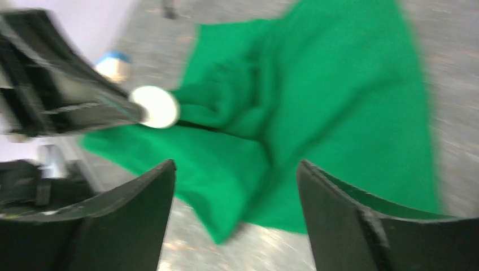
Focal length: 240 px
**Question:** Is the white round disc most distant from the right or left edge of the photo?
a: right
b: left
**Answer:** a

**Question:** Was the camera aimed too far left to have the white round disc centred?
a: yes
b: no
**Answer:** b

